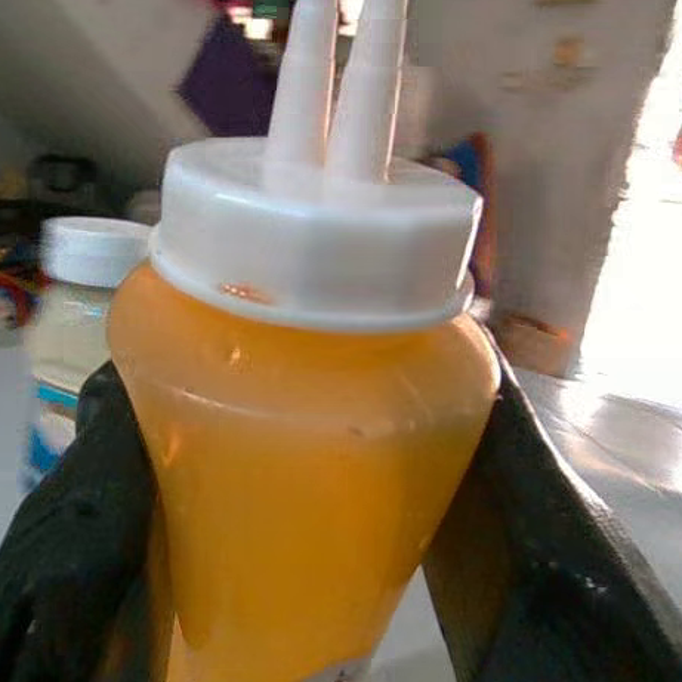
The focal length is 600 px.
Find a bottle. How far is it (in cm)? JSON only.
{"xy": [309, 376], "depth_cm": 5.9}
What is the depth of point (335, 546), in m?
0.063
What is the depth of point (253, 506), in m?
0.061
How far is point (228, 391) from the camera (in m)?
0.058
